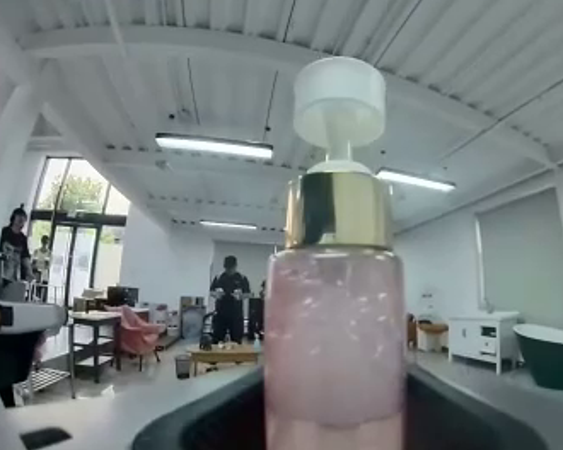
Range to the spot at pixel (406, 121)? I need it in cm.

235.0

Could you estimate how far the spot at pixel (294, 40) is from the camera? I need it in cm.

169.1

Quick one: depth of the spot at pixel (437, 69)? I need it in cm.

165.2

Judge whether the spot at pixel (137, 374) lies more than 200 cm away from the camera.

yes

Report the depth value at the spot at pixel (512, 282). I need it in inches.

109.0

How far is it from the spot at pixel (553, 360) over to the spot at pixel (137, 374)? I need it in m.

5.029

